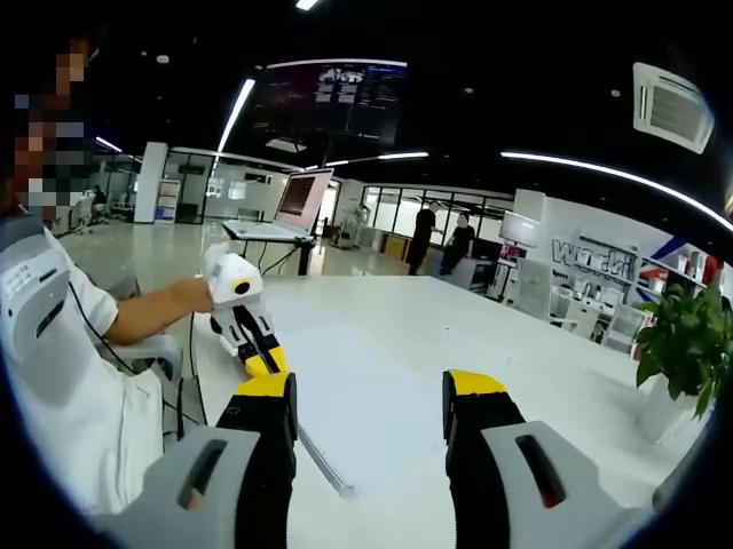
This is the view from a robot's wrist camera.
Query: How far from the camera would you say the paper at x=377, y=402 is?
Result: approximately 311 mm
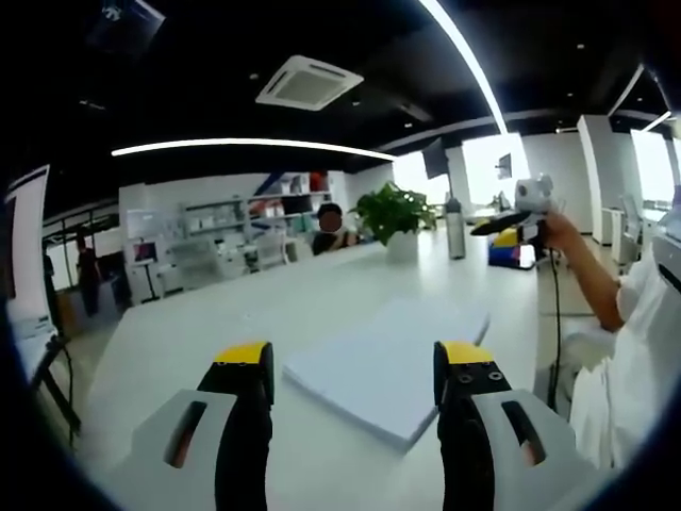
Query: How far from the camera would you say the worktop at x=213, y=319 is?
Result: approximately 541 mm
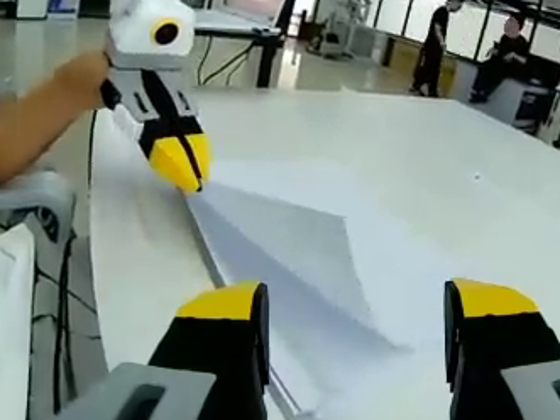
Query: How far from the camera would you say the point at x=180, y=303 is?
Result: approximately 270 mm
